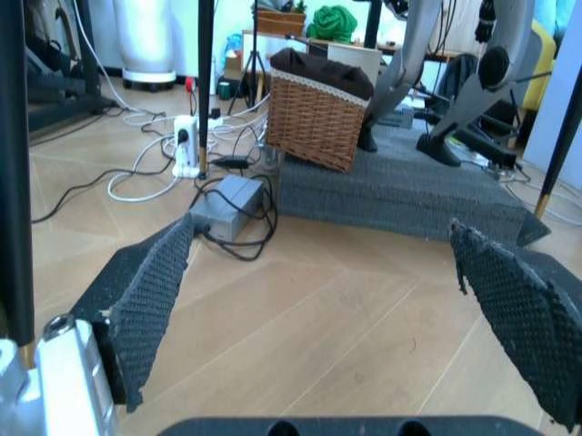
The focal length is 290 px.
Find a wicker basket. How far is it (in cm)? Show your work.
Location: (314, 117)
Opposite edges: (269, 109), (358, 135)
Apparent size = √((358 − 269)² + (135 − 109)²) = 93 px
Real size ≈ 28.2 cm
Depth = focal length × real size ÷ apparent size = 290 × 28.2 ÷ 93 = 87.9 cm
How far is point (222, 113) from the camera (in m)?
1.938
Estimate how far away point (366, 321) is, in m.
0.631
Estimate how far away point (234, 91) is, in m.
2.246
